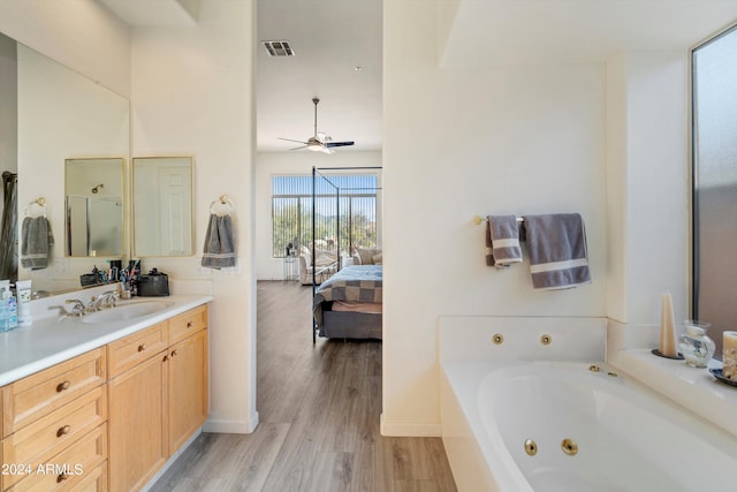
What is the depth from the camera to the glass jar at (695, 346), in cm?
152.2
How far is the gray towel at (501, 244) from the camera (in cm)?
183.1
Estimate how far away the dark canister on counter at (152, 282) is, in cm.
200.4
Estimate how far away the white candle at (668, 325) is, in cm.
167.2
